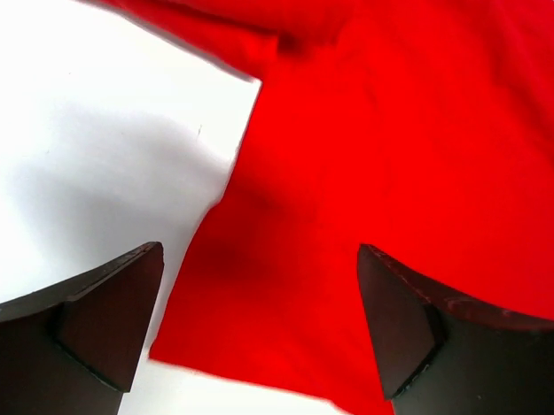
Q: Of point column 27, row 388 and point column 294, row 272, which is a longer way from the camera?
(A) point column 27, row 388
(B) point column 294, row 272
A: (B) point column 294, row 272
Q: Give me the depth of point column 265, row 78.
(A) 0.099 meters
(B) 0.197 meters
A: (B) 0.197 meters
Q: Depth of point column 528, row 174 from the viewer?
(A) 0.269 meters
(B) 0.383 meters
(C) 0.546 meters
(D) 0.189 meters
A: (A) 0.269 meters
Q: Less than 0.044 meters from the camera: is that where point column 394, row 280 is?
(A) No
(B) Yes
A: (A) No
